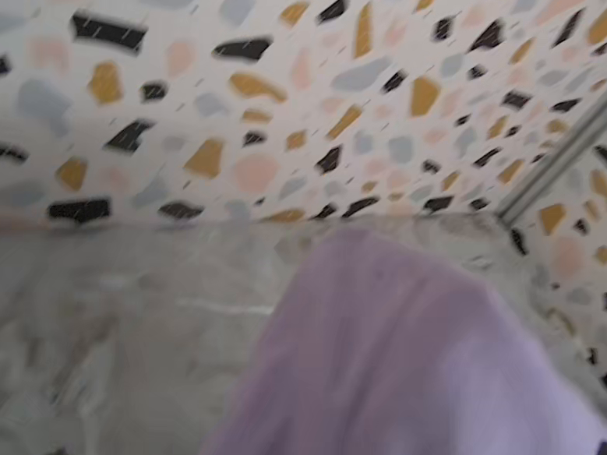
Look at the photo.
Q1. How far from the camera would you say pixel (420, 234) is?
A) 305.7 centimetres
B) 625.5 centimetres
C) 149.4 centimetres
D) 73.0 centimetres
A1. D

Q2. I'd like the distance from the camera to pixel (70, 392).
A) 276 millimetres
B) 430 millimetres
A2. B

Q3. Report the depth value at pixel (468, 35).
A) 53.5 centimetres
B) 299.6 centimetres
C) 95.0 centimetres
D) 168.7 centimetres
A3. A

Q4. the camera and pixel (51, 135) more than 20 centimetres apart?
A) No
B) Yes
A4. B

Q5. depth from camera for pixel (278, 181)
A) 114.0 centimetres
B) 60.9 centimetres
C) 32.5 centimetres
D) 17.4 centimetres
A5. B

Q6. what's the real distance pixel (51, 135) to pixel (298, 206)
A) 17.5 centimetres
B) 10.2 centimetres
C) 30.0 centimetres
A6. C

